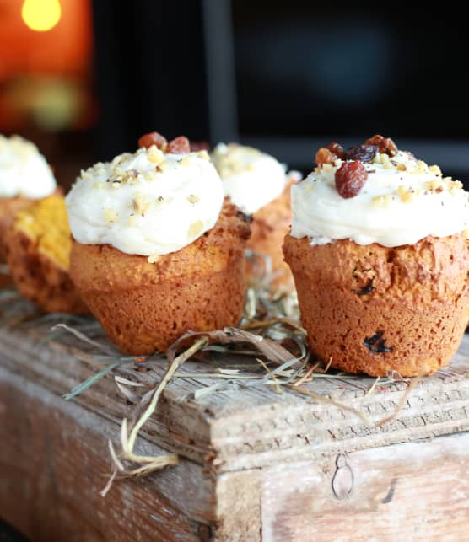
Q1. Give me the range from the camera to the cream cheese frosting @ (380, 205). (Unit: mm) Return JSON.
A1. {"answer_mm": 411}

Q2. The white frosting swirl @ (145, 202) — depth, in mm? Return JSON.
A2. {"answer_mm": 443}

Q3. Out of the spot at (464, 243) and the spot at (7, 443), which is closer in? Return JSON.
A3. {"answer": "spot at (464, 243)"}

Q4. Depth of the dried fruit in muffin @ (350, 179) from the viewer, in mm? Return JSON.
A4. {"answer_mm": 415}

